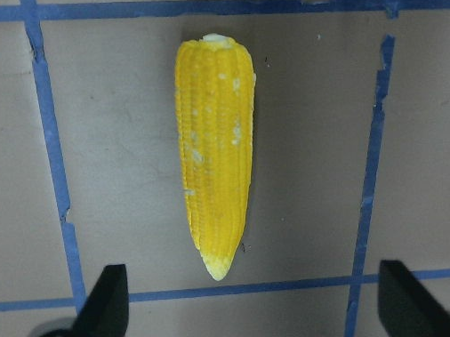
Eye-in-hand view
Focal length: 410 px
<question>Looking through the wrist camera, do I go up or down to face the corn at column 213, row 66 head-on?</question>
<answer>Up, in the image.</answer>
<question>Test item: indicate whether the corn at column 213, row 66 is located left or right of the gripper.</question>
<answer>From what I can see, left.</answer>
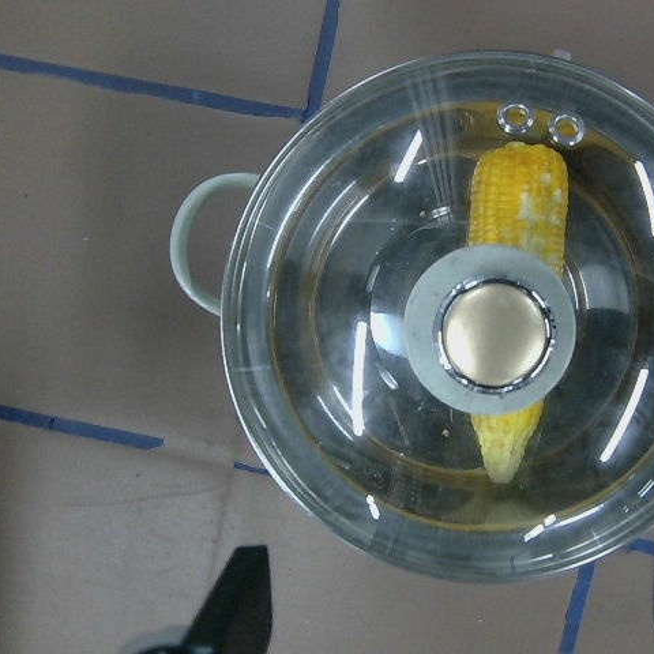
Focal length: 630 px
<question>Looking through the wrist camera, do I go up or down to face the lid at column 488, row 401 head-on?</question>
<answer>Up, in the image.</answer>
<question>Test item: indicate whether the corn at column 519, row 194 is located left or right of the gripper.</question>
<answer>From what I can see, right.</answer>
